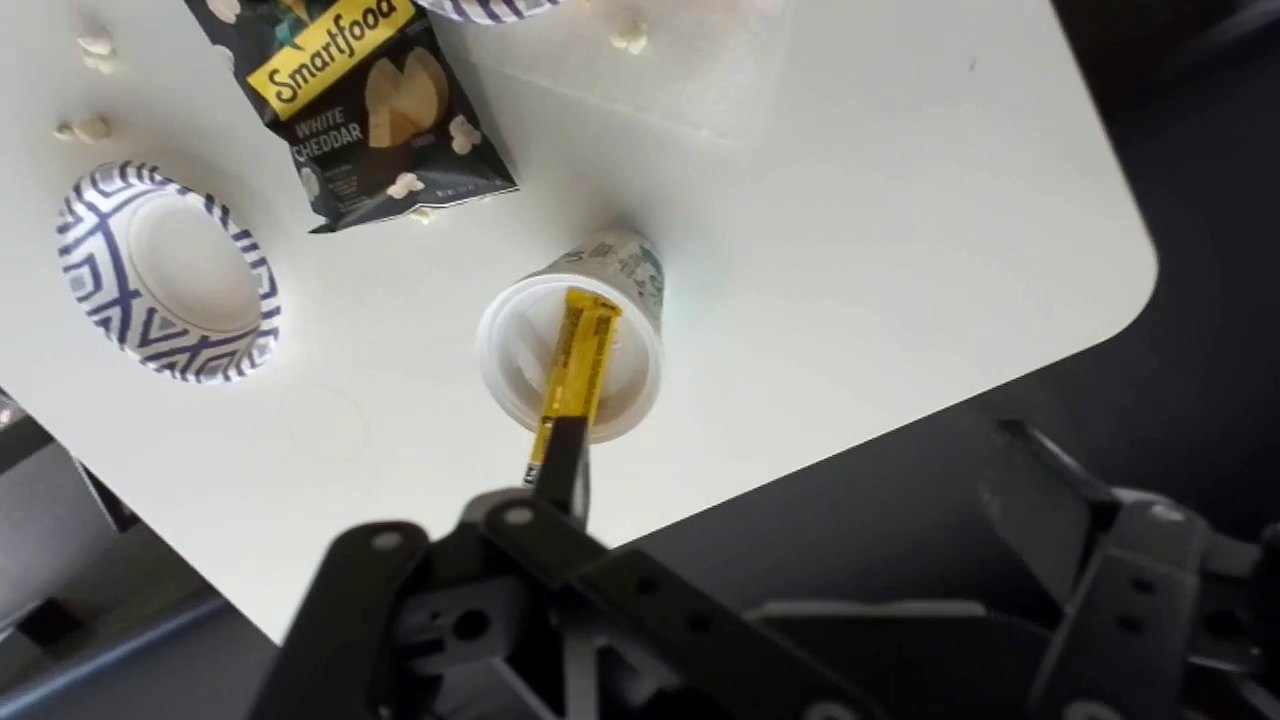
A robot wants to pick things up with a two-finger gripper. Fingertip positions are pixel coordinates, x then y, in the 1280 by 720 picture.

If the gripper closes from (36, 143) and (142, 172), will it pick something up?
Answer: No

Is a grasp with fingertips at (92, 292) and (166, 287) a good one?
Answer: Yes

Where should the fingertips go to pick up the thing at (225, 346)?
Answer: [[232, 319], [270, 373]]

